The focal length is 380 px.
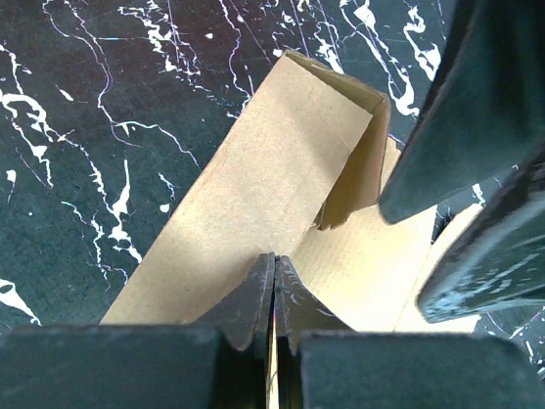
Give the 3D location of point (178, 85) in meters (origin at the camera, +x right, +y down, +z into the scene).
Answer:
(-0.063, -0.079, 0.256)

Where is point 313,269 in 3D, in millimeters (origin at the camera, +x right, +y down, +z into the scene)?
(26, 41, 237)

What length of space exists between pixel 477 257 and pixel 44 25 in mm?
283

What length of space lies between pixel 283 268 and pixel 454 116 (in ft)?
0.28

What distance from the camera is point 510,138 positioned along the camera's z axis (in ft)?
0.48

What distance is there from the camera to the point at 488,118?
0.460 feet

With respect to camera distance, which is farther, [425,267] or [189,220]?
[425,267]

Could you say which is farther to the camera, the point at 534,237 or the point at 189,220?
the point at 189,220

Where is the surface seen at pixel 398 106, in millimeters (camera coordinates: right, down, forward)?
(93, -73, 282)

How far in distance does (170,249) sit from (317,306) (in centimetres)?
7.4

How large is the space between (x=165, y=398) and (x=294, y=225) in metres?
0.13

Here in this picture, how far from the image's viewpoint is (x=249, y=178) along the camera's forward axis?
15.6cm

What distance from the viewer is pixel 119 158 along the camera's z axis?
239mm

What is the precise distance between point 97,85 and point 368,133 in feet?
0.58

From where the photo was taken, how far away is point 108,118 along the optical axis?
0.798 ft

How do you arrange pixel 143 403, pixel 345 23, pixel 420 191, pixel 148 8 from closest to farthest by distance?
1. pixel 143 403
2. pixel 420 191
3. pixel 148 8
4. pixel 345 23

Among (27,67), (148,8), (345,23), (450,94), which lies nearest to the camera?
(450,94)

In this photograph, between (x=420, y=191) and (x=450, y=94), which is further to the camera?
(x=420, y=191)

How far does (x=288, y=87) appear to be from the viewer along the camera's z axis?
0.17 meters

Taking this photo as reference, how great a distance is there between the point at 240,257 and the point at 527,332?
23.2 centimetres

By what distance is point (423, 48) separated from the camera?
11.71 inches

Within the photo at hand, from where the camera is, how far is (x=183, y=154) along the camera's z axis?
24.6 cm

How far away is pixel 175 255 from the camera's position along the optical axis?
0.475ft
